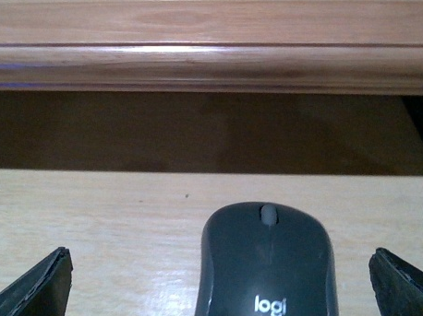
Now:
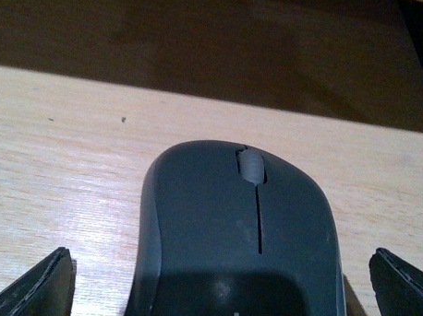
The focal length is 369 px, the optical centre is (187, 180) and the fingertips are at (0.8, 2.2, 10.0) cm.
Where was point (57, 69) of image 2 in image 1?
[144, 168]
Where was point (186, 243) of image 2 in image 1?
[227, 262]
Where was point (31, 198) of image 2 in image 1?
[134, 251]
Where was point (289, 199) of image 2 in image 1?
[294, 233]
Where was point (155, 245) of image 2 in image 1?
[210, 266]
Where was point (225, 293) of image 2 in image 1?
[250, 285]
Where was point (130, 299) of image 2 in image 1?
[198, 302]
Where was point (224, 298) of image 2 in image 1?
[251, 290]
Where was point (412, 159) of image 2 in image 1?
[409, 198]
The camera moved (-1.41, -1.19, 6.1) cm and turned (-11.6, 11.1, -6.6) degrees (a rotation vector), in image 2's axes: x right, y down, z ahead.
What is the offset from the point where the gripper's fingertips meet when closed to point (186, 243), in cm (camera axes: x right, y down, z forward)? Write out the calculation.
Same point in image 1: (227, 262)
Lens distortion: small
With the camera's turn undone = (227, 262) rotated by (11.6, -11.1, 6.6) degrees = (150, 186)
Shift in y = 186 - 243 = -57 px
Pixels from centre = 186 - 180 = 6 px
Depth = (focal length * move down - pixels from centre * move ahead) / shift = (369 * (-1.19) - 6 * 6.1) / (-57) = (-439.11 - 36.6) / (-57) = -475.71 / (-57) = 8.3 cm
Right of the camera = (x - centre x) * depth / focal length = (186 - 187) * 8.3 / 369 = 0.0 cm
Down from the camera = (y - centre y) * depth / focal length = (243 - 180) * 8.3 / 369 = 1.4 cm
Offset = (right, down, depth) - fingertips = (0.0, 1.4, 8.3) - (0.8, 2.2, 10.0) = (-0.8, -0.8, -1.7) cm
Between the fingers? maybe
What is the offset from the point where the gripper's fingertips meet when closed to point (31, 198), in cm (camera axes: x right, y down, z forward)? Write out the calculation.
Same point in image 1: (134, 251)
Lens distortion: small
With the camera's turn undone = (134, 251) rotated by (11.6, -11.1, 6.6) degrees = (56, 166)
Shift in y = 166 - 198 = -32 px
Pixels from centre = 166 - 180 = -14 px
Depth = (focal length * move down - pixels from centre * move ahead) / shift = (369 * (-1.19) - (-14) * 6.1) / (-32) = (-439.11 - (-85.4)) / (-32) = -353.71 / (-32) = 11.1 cm
Right of the camera = (x - centre x) * depth / focal length = (31 - 187) * 11.1 / 369 = -4.7 cm
Down from the camera = (y - centre y) * depth / focal length = (198 - 180) * 11.1 / 369 = 0.5 cm
Offset = (right, down, depth) - fingertips = (-4.7, 0.5, 11.1) - (0.8, 2.2, 10.0) = (-5.5, -1.7, 1.1) cm
Between the fingers? no
